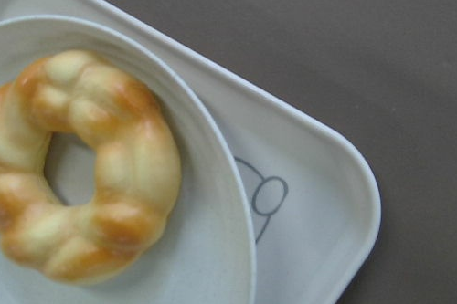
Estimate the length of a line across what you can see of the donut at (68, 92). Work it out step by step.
Physical span ≈ 9.8 cm
Edge pixels: (20, 74), (131, 263)
Apparent span = √((131 - 20)² + (263 - 74)²) = 219 px
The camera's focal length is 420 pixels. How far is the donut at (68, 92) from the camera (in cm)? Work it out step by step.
Depth = focal length × physical span / apparent span = 420 × 9.8 / 219 = 18.8 cm
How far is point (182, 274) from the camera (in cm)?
19.2
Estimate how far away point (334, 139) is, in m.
0.165
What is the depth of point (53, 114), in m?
0.186
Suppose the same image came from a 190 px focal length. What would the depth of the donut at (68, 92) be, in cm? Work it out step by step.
Depth = focal length × physical span / apparent span = 190 × 9.8 / 219 = 8.5 cm
